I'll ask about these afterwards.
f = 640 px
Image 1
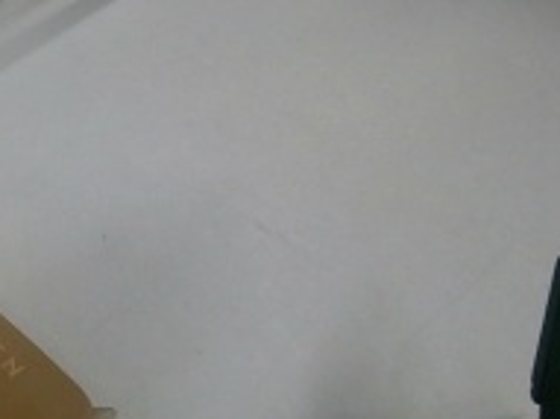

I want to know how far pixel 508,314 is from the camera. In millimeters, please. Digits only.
176
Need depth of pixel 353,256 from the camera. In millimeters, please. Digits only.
177
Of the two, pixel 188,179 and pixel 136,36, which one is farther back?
pixel 136,36
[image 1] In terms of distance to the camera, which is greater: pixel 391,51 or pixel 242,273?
pixel 391,51
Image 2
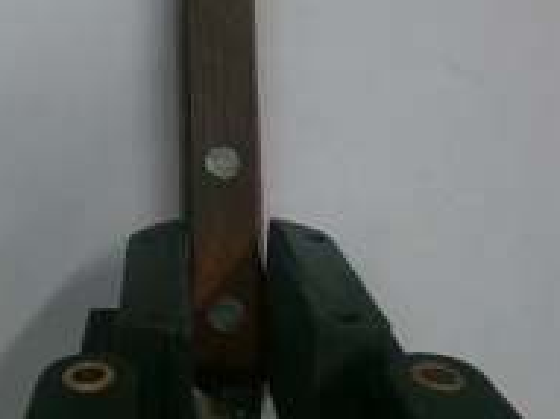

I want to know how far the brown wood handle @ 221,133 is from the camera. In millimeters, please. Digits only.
100
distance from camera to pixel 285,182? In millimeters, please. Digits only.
128
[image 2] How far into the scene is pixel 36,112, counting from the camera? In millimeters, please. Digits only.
121
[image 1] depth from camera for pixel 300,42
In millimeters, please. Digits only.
238
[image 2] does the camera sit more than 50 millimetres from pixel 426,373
yes
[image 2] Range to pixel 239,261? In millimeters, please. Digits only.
92
